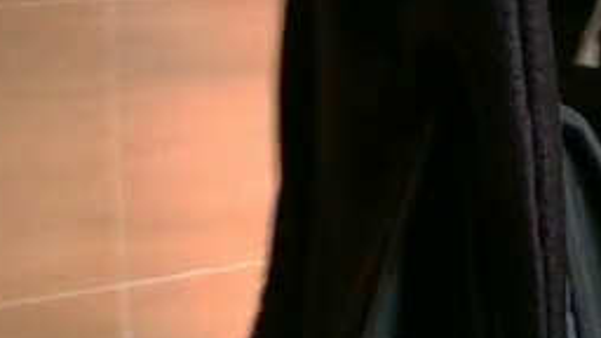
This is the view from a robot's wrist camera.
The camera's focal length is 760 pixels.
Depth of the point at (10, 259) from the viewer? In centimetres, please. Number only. 134.4
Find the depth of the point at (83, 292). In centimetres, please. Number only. 129.7
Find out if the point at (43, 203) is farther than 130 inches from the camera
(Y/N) N
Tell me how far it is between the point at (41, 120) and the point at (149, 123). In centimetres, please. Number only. 19.8
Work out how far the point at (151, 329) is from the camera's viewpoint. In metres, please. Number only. 1.246
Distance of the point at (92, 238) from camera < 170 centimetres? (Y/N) Y
